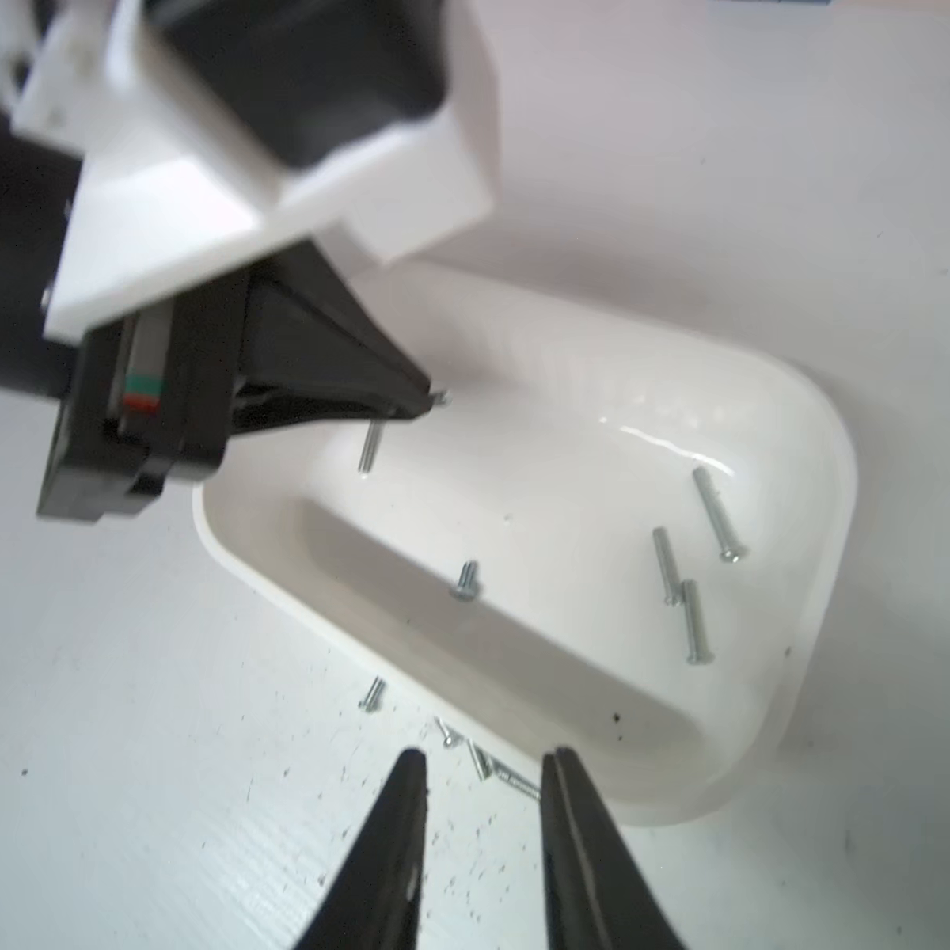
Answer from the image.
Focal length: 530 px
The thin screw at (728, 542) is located 7 in from the end effector's fingertips.
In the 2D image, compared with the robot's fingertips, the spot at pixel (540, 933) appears lower.
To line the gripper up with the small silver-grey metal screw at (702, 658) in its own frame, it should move 4 in to the right and 3 in down.
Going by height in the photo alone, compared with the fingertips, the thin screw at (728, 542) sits higher.
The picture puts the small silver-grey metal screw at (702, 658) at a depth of 9 in.
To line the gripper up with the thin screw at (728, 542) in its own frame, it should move 4 in to the right and 2 in down.
